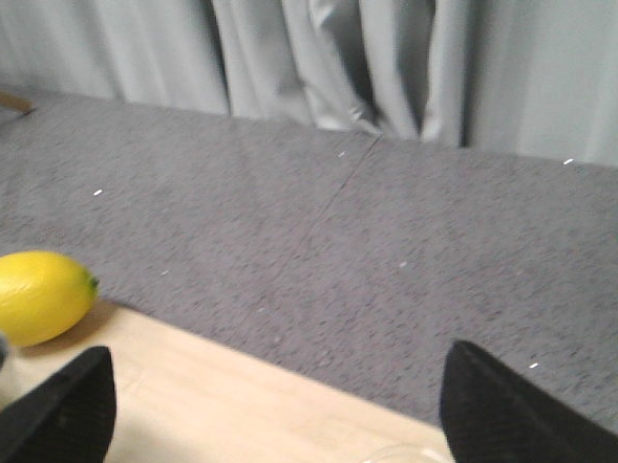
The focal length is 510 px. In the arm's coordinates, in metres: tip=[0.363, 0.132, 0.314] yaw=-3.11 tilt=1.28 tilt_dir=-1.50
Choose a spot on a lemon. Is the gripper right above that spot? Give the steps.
Lemon: at (32, 295)
Where the gripper would land: below the picture
Offset right in the picture ≈ -0.183 m
Offset up in the picture ≈ 0.175 m
Picture right, in the arm's axes = (cos(yaw), sin(yaw)) = (cos(-3.11), sin(-3.11)) = (-1.000, -0.032)
Picture up, in the arm's axes = (-sin(yaw), cos(yaw)) = (0.032, -1.000)
Move = offset right × picture right + offset up × picture up = -0.183 × (-1.000, -0.032) + 0.175 × (0.032, -1.000) = (0.189, -0.169) m
New position = tip + move = (0.363, 0.132) + (0.189, -0.169) = (0.552, -0.037) m
Distance to move = √(0.189² + (-0.169)²) = 0.254 m
Lined up (within 0.02 m)? 0.254 ≥ 0.02, so no
